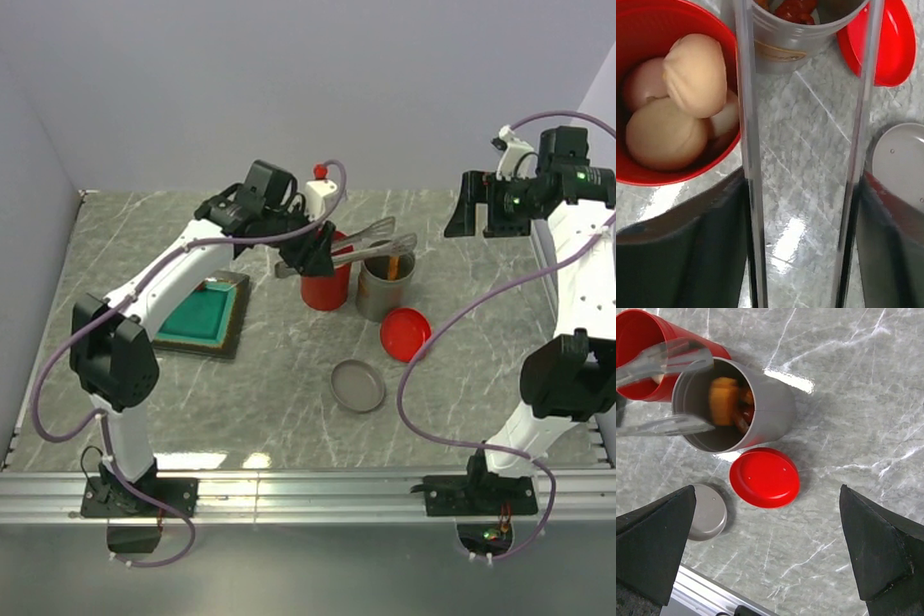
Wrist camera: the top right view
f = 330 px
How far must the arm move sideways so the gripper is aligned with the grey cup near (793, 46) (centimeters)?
Maybe 1.3 cm to the left.
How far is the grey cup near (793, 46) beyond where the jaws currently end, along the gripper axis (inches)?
4.5 in from the fingertips.
